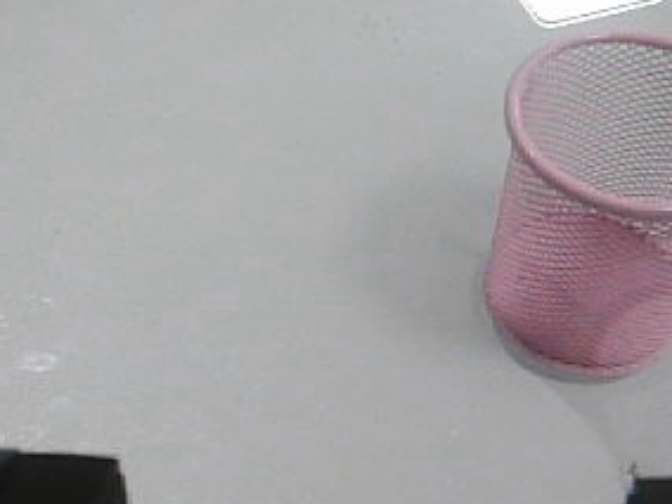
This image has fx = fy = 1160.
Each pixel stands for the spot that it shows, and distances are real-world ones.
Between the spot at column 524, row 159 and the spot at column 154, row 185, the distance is 18.7 centimeters.
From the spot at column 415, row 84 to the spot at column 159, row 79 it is 11.9 centimeters.
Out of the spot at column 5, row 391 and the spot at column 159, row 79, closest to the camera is the spot at column 5, row 391.
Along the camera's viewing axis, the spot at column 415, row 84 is 54.5 centimeters out.
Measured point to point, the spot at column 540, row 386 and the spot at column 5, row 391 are 19.9 centimeters apart.
